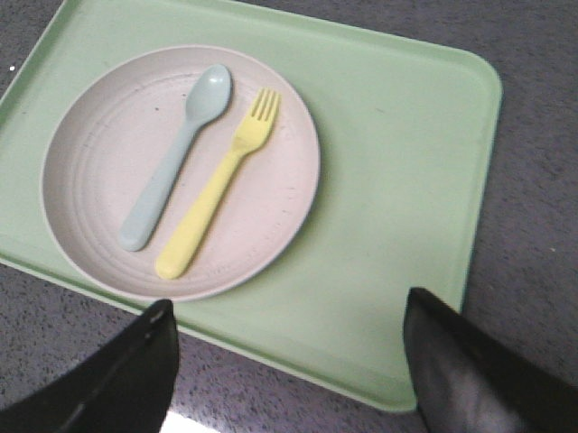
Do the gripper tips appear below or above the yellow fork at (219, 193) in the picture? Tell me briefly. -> In the picture, the gripper tips are below the yellow fork at (219, 193).
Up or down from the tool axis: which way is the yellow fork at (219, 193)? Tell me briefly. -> It's down.
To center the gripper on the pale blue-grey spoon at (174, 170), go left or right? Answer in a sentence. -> The side of the gripper that the pale blue-grey spoon at (174, 170) is on is the left.
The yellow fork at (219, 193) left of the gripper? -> Yes.
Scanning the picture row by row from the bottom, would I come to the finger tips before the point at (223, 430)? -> No.
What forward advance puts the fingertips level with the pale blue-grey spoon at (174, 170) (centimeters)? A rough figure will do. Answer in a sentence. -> Measured along the approach axis, the fingertips are short of the pale blue-grey spoon at (174, 170) by 22 centimeters.
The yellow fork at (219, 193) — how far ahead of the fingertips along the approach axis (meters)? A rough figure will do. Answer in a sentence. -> Along the gripper's pointing direction, the yellow fork at (219, 193) lies ahead of the fingertips by 0.20 meters.
